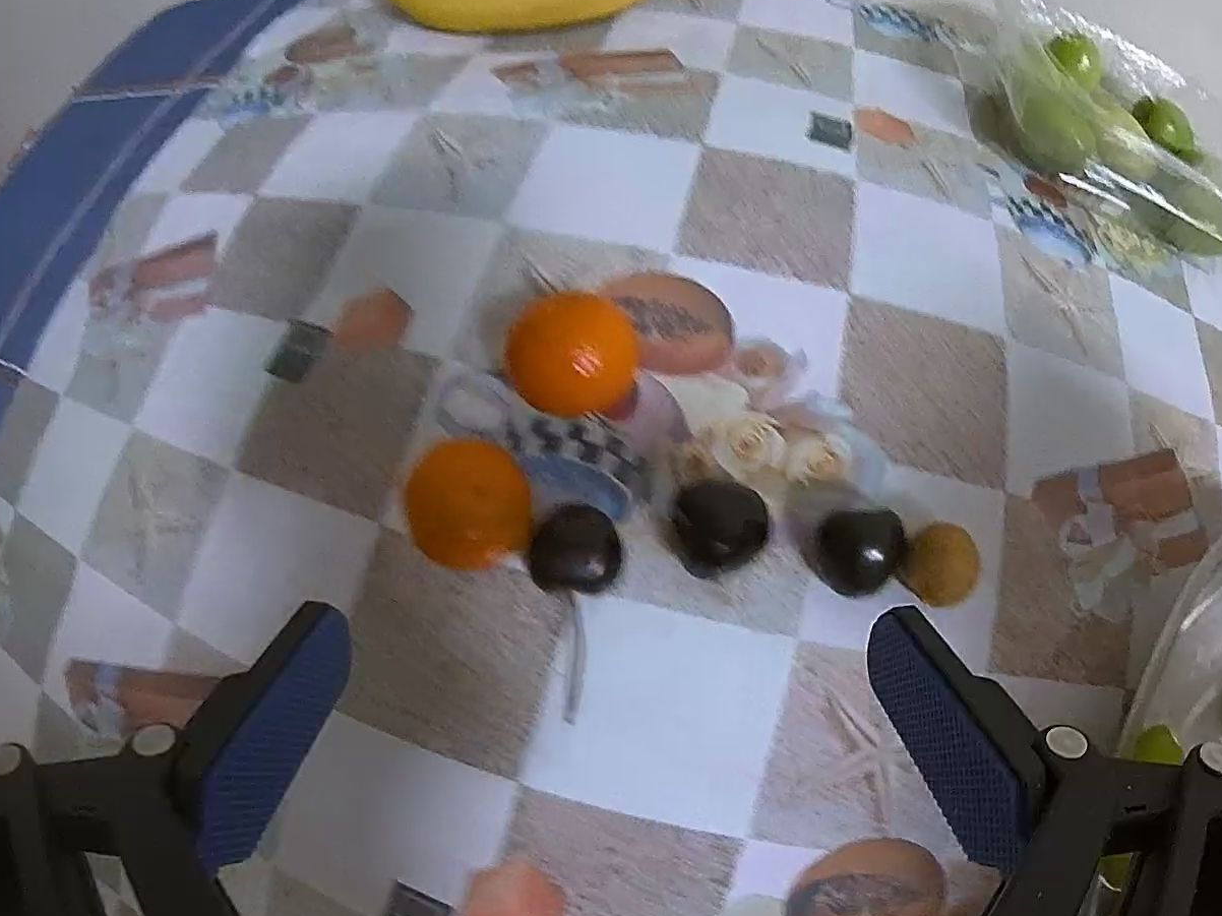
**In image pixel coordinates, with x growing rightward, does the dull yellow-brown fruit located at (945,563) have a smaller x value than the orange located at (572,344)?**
no

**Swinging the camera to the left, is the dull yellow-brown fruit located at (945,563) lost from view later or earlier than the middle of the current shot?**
earlier

